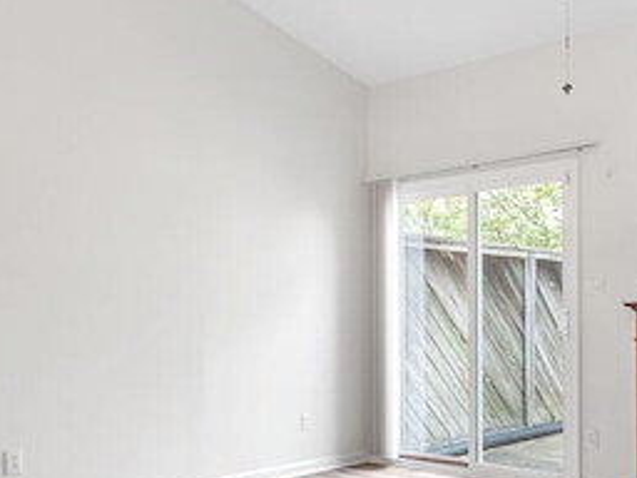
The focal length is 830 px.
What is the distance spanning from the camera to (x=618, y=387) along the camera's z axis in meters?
4.82

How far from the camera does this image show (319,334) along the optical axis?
20.1ft

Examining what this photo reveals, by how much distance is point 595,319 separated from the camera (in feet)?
16.3

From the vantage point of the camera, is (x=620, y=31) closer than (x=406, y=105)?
Yes

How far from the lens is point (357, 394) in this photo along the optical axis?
6347 millimetres

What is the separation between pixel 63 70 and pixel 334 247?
2.27 metres

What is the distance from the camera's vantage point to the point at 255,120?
5.85 metres

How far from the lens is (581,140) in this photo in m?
5.13

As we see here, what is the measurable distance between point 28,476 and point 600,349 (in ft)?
11.1

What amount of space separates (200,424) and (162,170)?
1624mm

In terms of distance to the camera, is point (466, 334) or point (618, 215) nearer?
point (618, 215)

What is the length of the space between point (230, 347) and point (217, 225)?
81cm

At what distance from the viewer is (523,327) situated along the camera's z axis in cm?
564

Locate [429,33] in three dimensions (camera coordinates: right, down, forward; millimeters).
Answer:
(764, -1373, 5651)

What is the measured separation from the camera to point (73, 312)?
4.87m

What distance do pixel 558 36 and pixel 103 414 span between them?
365 centimetres

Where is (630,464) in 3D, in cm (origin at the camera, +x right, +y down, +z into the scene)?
(188, 136, 471)

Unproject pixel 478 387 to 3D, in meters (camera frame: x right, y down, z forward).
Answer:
(1.15, 1.06, 5.74)

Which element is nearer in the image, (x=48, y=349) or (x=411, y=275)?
(x=48, y=349)

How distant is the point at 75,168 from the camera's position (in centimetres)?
496

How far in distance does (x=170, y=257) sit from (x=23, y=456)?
4.72 feet
